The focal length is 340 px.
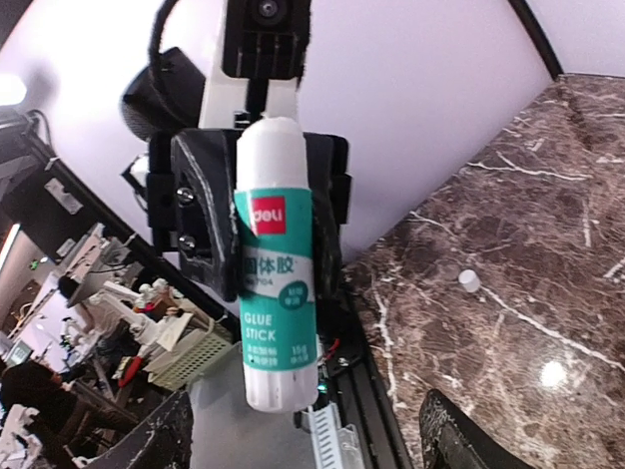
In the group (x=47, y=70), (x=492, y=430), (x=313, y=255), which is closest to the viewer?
(x=313, y=255)

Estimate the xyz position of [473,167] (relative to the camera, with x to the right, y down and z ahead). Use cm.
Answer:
(32.5, -13.6, 63.0)

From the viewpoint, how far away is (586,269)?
312mm

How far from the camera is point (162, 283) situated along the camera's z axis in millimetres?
1152

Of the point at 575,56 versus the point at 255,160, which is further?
the point at 575,56

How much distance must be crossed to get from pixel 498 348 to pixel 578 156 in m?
0.34

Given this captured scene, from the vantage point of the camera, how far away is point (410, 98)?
0.64 metres

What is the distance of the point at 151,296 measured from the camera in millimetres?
1150

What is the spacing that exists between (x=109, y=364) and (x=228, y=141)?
3.70 m

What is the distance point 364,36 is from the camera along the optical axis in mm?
584

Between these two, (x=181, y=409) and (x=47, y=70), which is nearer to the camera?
(x=181, y=409)

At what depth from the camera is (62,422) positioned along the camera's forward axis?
172.5 cm

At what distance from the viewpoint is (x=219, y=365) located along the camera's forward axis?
785mm

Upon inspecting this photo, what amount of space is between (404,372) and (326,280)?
1.247ft

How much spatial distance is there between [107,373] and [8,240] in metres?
2.86

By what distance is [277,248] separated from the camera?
9.2 cm

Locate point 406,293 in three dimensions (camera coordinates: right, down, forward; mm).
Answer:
(150, 94, 527)

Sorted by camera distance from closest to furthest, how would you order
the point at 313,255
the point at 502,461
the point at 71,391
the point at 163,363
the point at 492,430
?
the point at 502,461, the point at 313,255, the point at 492,430, the point at 163,363, the point at 71,391

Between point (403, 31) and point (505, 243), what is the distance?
0.45m

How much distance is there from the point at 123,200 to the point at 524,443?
0.79m

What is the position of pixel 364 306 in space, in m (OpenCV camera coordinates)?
(0.091, 0.125, 0.581)

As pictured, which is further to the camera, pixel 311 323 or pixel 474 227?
pixel 474 227

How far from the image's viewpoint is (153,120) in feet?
0.67
